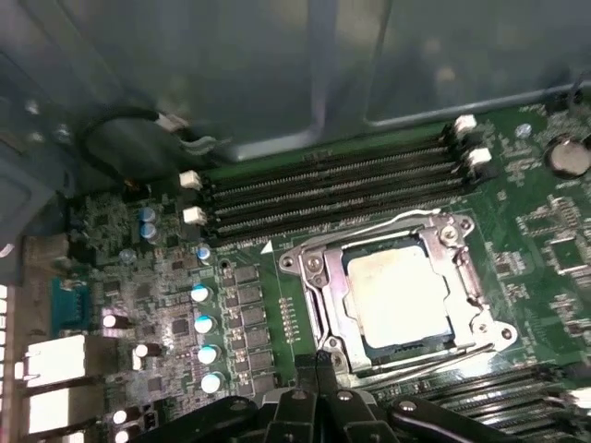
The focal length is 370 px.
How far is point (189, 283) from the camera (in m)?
0.19
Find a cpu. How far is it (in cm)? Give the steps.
Position in the image: (397, 293)
Edges: (346, 309), (444, 284)
Apparent size = sqrt((444 - 346)^2 + (309 - 284)^2) = 101 px
Physical size ≈ 4.8 cm
Distance = focal length * physical size / apparent size = 370 * 4.8 / 101 = 17.6 cm
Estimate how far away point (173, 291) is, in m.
0.18
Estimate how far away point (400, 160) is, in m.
0.20
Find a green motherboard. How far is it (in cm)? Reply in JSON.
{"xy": [544, 232], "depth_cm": 18.7}
